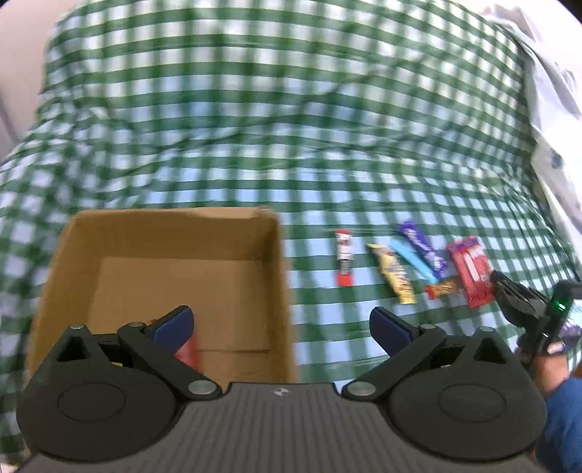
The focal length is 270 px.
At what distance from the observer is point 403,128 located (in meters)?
0.521

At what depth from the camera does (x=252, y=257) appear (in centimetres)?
37.3

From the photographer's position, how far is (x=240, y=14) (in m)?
0.352

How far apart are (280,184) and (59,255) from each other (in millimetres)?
395

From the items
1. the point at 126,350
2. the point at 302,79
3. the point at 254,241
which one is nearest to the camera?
the point at 126,350

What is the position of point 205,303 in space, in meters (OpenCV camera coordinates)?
(-0.101, 0.079, 0.339)

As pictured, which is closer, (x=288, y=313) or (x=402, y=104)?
(x=288, y=313)

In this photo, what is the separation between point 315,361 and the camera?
1.085 ft

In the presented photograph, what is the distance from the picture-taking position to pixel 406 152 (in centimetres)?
55.4

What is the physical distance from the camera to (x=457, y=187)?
548 mm

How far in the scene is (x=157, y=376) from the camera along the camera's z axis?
0.209 ft

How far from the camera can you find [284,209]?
18.61 inches

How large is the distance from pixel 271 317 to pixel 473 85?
2.262ft

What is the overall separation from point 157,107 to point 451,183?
67.6cm

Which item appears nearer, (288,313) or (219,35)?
(288,313)

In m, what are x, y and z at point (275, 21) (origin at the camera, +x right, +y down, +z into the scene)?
(-0.015, -0.402, 0.369)

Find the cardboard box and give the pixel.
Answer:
(276, 291)

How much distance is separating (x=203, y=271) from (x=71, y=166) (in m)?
0.342
